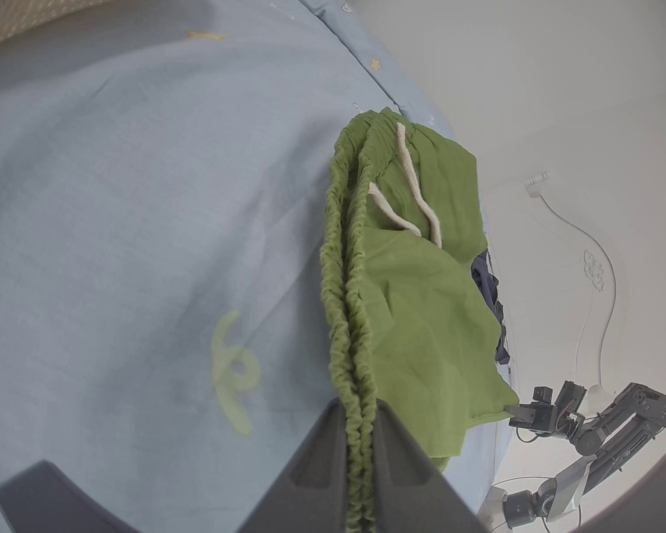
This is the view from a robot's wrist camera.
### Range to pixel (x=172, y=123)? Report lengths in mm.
94 mm

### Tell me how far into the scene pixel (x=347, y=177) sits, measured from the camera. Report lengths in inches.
4.9 in

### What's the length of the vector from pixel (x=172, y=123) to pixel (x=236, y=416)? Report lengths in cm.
14.3 cm

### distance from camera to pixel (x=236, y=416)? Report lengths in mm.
82 mm

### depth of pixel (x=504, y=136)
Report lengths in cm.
137.7 cm

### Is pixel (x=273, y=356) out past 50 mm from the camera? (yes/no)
yes

